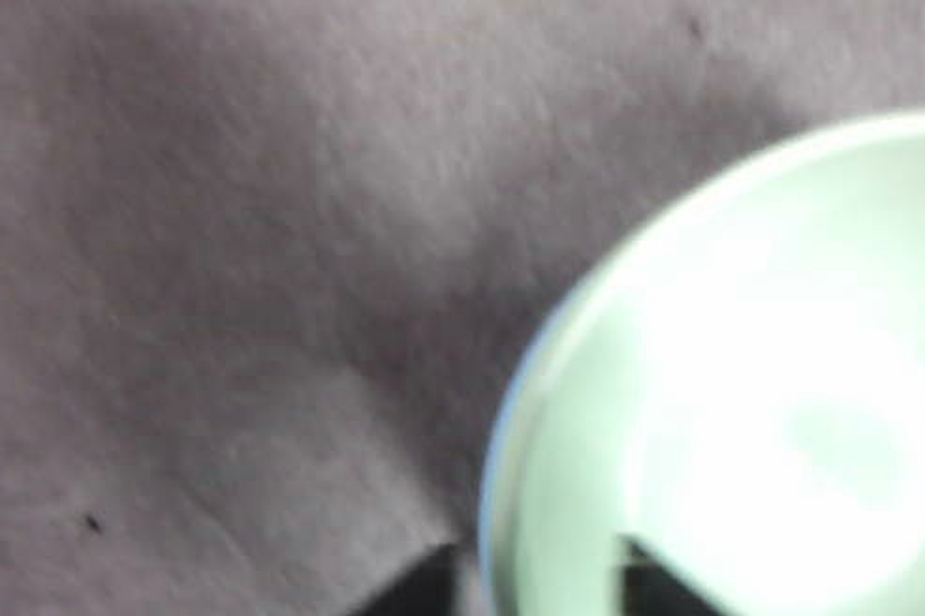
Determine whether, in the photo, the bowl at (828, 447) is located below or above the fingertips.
In the photo, the bowl at (828, 447) is above the fingertips.
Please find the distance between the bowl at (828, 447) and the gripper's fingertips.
It measures 104 mm.
